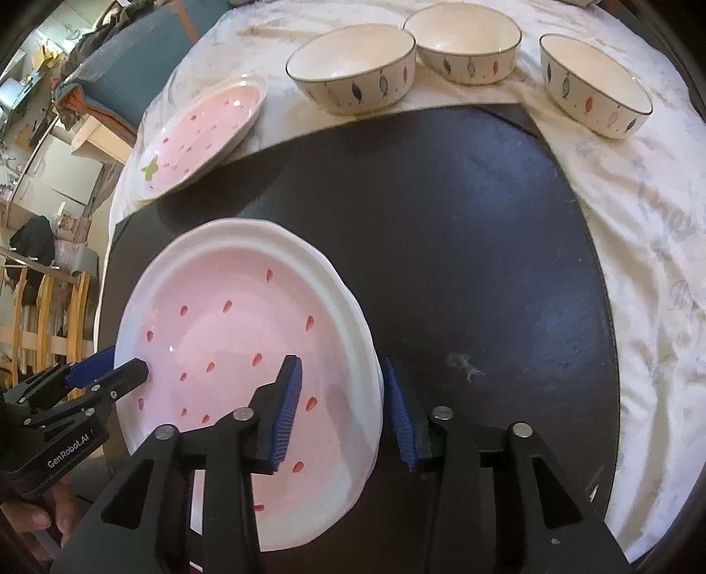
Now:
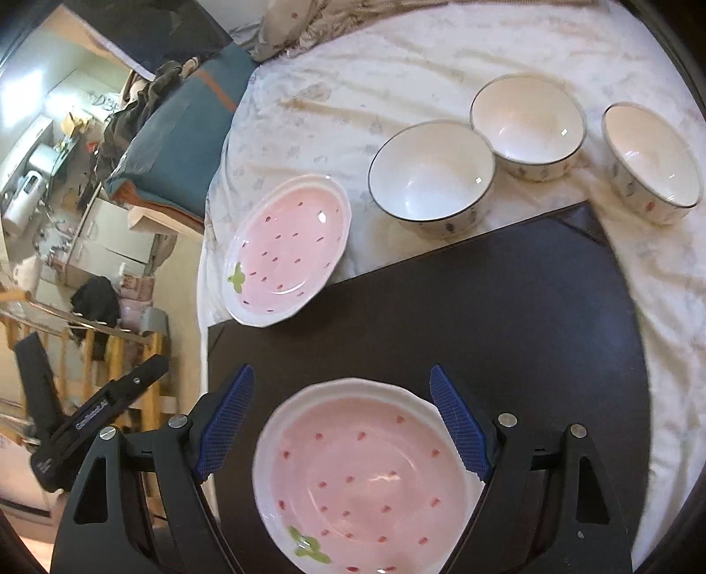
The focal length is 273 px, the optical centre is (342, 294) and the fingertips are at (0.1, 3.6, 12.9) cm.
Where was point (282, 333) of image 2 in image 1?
[177, 214]
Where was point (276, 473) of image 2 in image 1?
[136, 355]
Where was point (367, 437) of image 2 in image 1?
[233, 306]
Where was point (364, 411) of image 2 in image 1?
[231, 269]
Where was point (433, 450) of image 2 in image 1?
[308, 318]
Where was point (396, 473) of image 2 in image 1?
[261, 351]
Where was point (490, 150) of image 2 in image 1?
[414, 40]
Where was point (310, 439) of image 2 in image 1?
[175, 315]
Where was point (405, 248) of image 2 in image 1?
[312, 124]
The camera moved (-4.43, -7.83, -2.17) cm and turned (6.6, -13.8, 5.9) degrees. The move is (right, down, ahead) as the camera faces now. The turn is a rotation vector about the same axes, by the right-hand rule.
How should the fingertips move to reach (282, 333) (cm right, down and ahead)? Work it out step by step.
Match in image 1: (177, 214)
Lens distortion: too large to triangulate
Depth by eye ≈ 28.1 cm
Right of the camera ≈ -6.3 cm
Down from the camera ≈ 4.1 cm
From the fingertips = (right, down, depth) − fingertips = (-6.3, 4.1, 28.1) − (0.1, 3.6, 12.9) = (-6.4, 0.5, 15.2) cm
Between the fingers? no
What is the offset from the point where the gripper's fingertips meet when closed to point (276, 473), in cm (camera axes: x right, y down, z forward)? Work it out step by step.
Match in image 1: (136, 355)
Lens distortion: too large to triangulate
Depth by eye ≈ 18.9 cm
Right of the camera ≈ -5.6 cm
Down from the camera ≈ 15.1 cm
From the fingertips = (right, down, depth) − fingertips = (-5.6, 15.1, 18.9) − (0.1, 3.6, 12.9) = (-5.7, 11.5, 6.0) cm
Between the fingers? no
